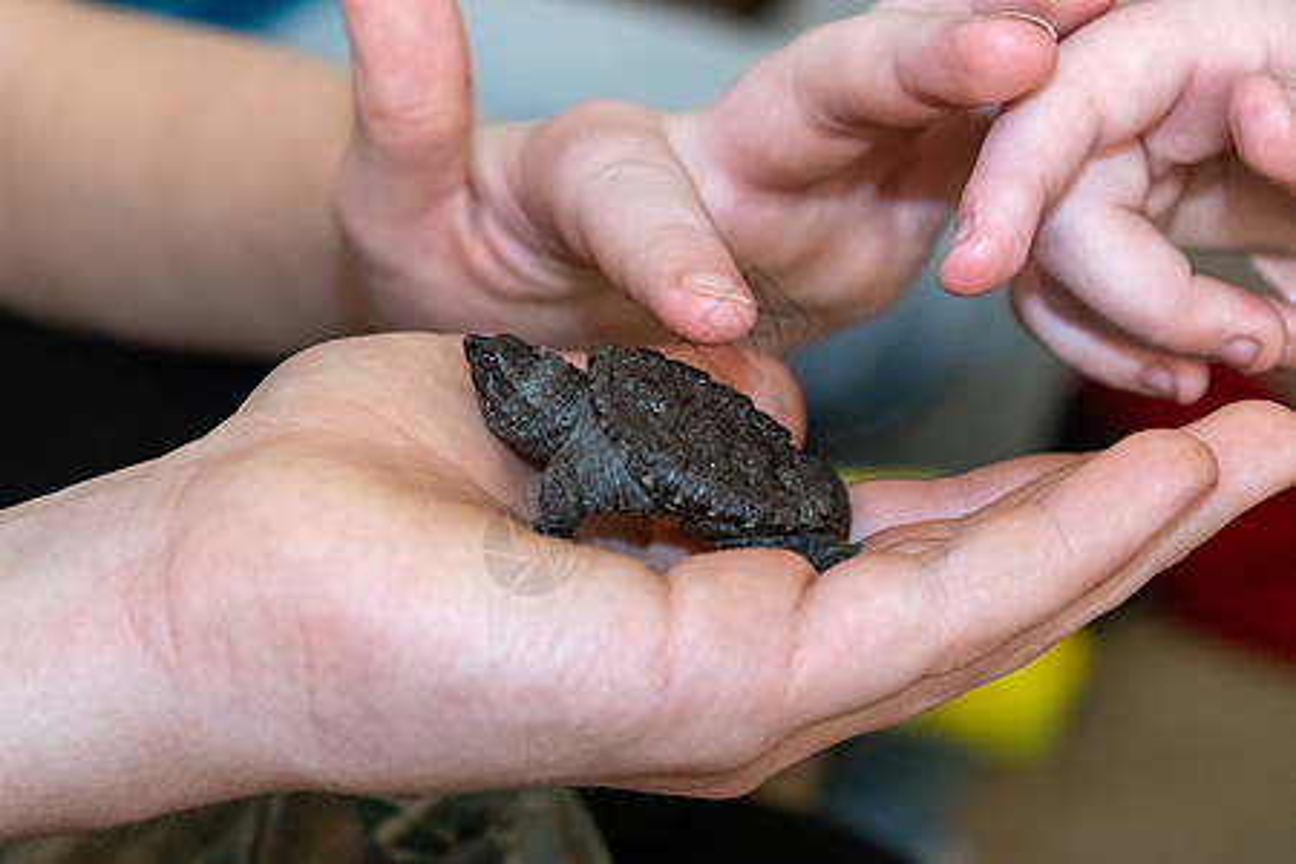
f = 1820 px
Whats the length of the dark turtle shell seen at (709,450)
3.9cm

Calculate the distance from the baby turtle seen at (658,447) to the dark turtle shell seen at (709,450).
0.7cm

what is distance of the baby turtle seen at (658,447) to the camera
23.2cm

